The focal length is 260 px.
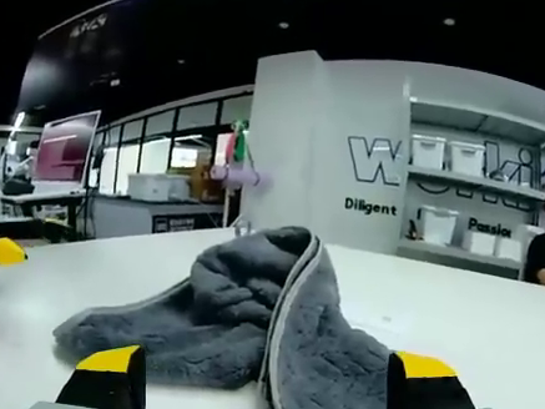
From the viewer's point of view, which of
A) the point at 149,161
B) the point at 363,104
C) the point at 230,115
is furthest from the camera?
the point at 149,161

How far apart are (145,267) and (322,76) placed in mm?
2812

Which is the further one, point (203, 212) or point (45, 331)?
point (203, 212)

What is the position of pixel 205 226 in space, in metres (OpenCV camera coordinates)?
(-0.687, 0.217, 2.637)

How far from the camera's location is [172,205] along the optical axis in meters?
2.249

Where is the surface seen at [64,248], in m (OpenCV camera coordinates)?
(-0.484, 0.088, 0.469)

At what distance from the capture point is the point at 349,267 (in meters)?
0.639

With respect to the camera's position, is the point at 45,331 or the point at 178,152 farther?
the point at 178,152

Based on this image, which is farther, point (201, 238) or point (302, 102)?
point (302, 102)

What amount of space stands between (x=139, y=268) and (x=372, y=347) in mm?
415

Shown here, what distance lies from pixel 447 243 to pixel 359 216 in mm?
944

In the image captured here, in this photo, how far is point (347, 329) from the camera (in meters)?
0.219

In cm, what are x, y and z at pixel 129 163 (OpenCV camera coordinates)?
(-302.5, -93.7, 500.3)

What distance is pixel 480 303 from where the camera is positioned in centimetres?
39.5

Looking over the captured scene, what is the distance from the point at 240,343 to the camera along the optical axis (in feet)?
0.650

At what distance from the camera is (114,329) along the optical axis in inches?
7.24

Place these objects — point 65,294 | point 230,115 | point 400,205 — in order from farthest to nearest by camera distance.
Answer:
1. point 230,115
2. point 400,205
3. point 65,294

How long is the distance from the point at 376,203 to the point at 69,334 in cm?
257.2

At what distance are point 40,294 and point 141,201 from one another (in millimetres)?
2152

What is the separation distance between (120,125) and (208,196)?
410.1cm

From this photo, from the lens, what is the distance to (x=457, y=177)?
5.097 feet

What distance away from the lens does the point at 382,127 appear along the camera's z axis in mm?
2414

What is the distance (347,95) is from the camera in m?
2.562
